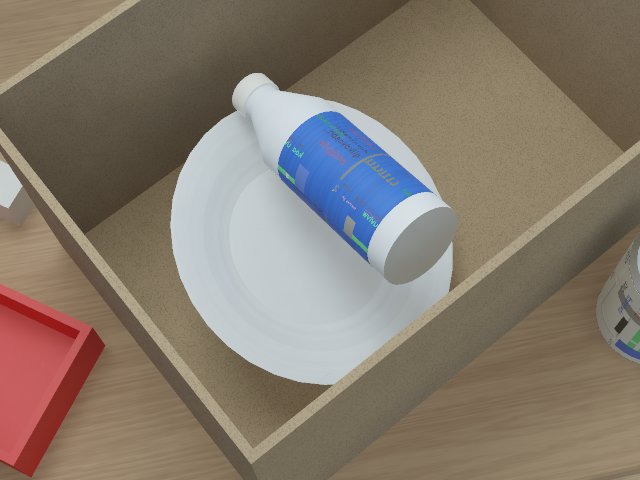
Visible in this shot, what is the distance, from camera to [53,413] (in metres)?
0.766

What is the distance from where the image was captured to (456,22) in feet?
2.948

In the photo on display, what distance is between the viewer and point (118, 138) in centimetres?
76.3

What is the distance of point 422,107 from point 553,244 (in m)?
0.247

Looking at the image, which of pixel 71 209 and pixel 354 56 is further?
pixel 354 56

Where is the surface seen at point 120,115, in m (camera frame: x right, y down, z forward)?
(-0.132, -0.082, 0.742)

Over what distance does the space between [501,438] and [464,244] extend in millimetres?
144

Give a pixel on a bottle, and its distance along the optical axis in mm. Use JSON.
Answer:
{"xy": [348, 180], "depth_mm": 666}

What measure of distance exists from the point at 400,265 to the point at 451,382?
165mm

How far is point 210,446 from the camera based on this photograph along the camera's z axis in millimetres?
782

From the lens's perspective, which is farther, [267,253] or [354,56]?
[354,56]

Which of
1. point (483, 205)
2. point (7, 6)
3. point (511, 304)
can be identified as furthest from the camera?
point (7, 6)

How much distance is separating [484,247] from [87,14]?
37.2 cm

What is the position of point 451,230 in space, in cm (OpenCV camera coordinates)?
(7.9, -0.6, 67.5)

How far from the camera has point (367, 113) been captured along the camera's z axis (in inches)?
34.27

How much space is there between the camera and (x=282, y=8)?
0.777m

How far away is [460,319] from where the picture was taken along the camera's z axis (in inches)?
25.17

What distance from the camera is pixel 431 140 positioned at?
0.861 metres
